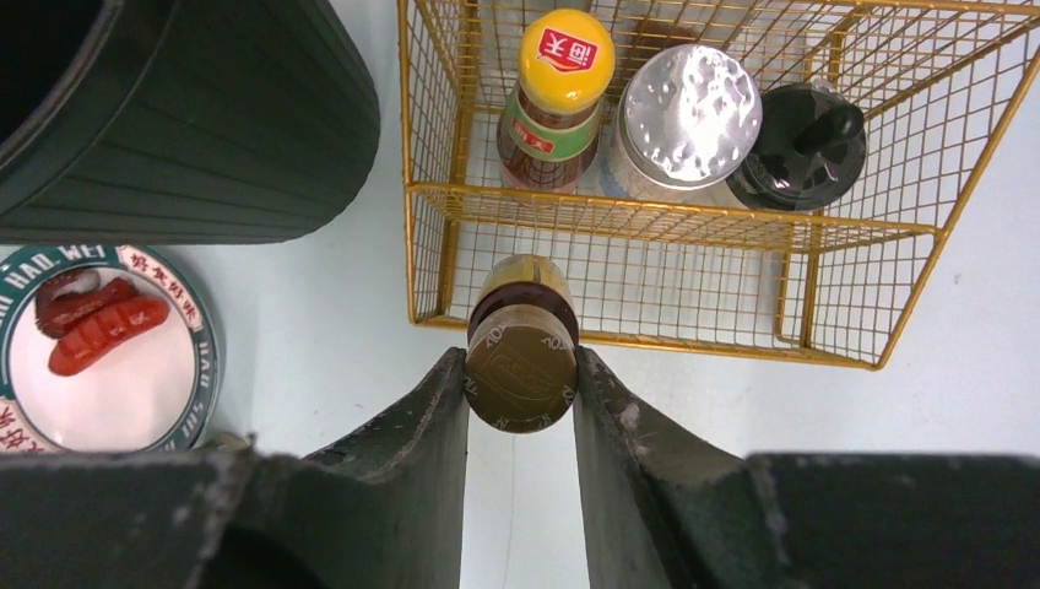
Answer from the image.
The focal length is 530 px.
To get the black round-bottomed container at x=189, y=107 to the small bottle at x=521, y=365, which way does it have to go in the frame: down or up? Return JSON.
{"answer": "down"}

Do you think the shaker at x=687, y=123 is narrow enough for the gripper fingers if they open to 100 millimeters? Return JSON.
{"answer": true}

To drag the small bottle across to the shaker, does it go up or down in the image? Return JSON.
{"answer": "up"}

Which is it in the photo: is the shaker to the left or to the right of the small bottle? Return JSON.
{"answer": "right"}

